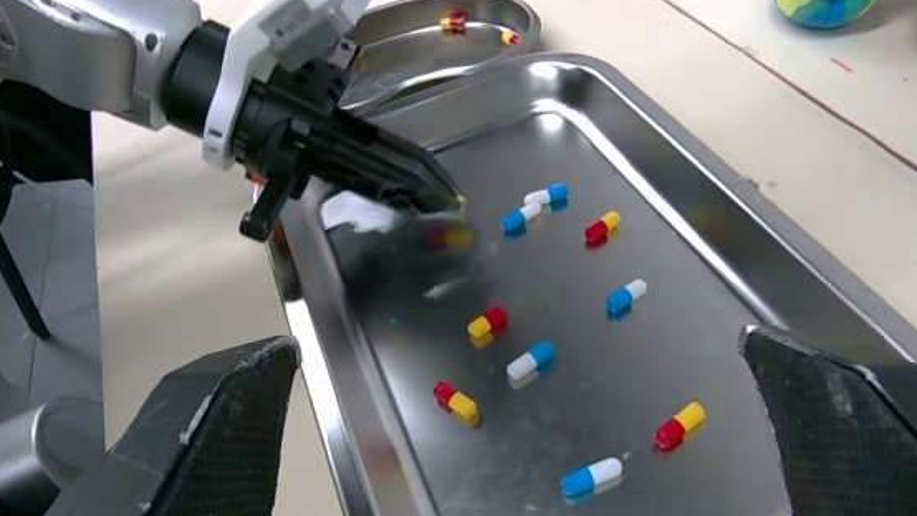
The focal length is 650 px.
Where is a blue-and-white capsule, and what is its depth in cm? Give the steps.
Position in the image: (595, 475)
Endpoints: (563, 491), (619, 462)
Apparent span = √((619 - 563)² + (491 - 462)²) = 63 px
Physical span ≈ 2.3 cm
Distance = focal length × physical span / apparent span = 650 × 2.3 / 63 = 23.7 cm
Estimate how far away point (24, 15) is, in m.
0.253
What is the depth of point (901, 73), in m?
0.348
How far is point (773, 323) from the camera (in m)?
0.265
